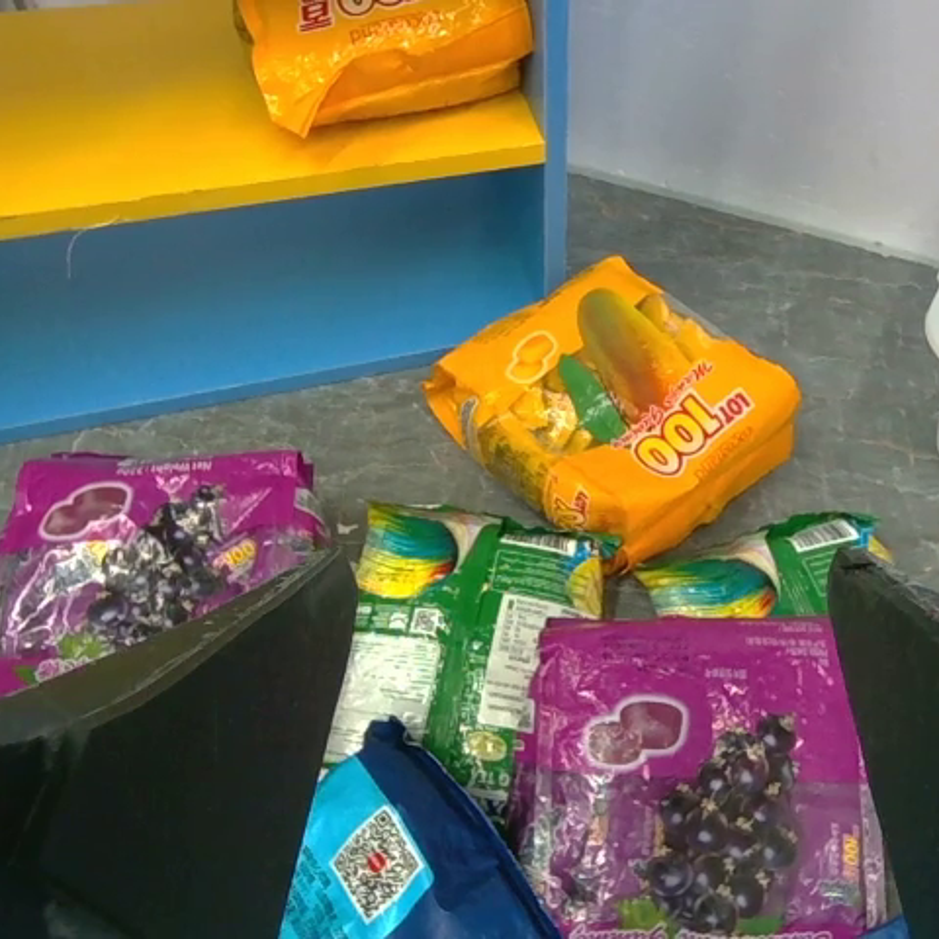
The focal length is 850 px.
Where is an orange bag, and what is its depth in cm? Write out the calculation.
Pixel: (617, 409)
Opposite edges: (511, 317), (730, 497)
Apparent size = sqrt((730 - 511)**2 + (497 - 317)**2) = 283 px
Actual size ~ 15.1 cm
Depth = focal length * actual size / apparent size = 850 * 15.1 / 283 = 45.4 cm
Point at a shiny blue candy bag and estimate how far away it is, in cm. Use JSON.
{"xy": [409, 871], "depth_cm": 29.7}
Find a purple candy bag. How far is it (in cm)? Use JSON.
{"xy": [137, 538], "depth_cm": 37.1}
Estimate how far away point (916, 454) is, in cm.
49.5
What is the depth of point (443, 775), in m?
0.330
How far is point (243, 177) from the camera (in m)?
0.397
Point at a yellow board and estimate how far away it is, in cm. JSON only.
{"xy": [0, 126], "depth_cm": 41.2}
